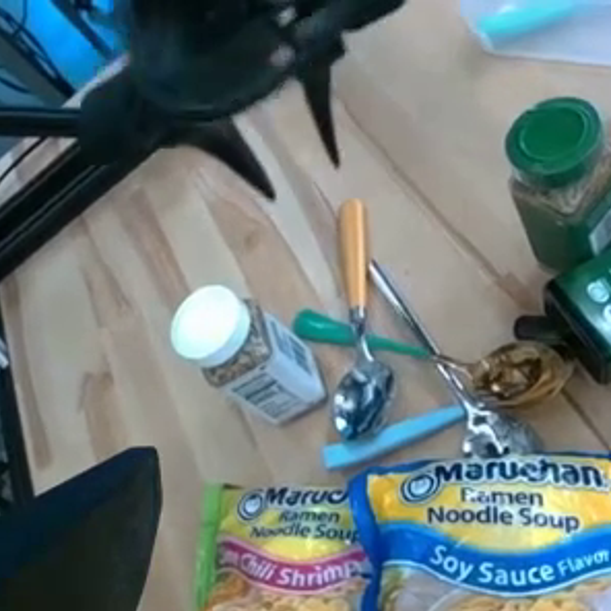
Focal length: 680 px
Operator: Would the centre of the photo get closer to the green-lidded jar seen at (x=566, y=184) if the green-lidded jar seen at (x=566, y=184) were nudged slightly rightward?
Robot: no
Operator: With pixel x growing to the right, is the x of the green-lidded jar seen at (x=566, y=184) minus the x of the herb jar seen at (x=254, y=362) positive or negative?
Robot: positive
